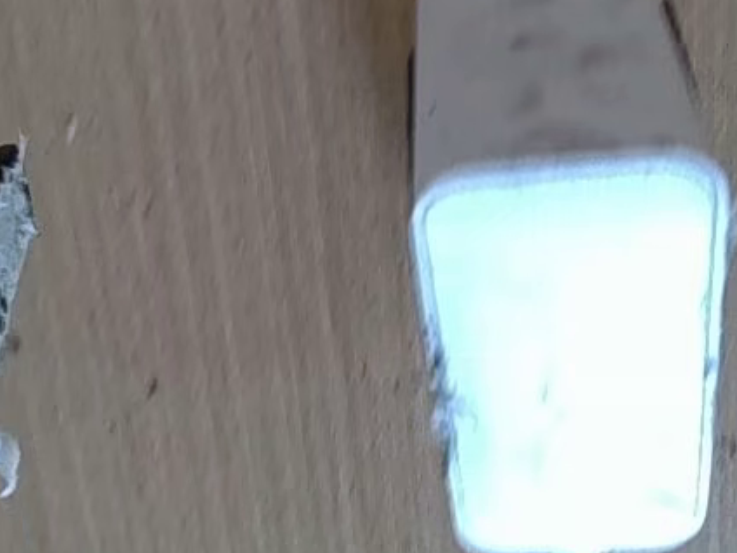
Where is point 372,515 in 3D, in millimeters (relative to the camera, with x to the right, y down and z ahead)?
(1, 43, 204)

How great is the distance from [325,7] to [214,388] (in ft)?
0.22

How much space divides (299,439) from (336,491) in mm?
12

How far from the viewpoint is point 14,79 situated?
0.18 m

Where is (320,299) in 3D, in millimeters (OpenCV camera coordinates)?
(-8, 4, 187)

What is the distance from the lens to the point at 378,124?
0.578ft

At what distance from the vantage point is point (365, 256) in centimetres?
18.4

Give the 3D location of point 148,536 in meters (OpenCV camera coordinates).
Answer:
(-0.040, 0.047, 0.208)

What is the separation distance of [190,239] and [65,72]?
0.108 feet

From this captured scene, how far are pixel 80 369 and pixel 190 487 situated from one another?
2.9 centimetres

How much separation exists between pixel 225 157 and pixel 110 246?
0.083 feet

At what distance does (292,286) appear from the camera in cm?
18.6

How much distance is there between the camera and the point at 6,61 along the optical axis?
176 mm

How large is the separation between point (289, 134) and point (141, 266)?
3.4 centimetres

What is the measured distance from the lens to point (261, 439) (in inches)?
7.82

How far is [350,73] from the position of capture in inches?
6.78

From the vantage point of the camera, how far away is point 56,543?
210 mm

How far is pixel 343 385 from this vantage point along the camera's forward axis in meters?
0.19
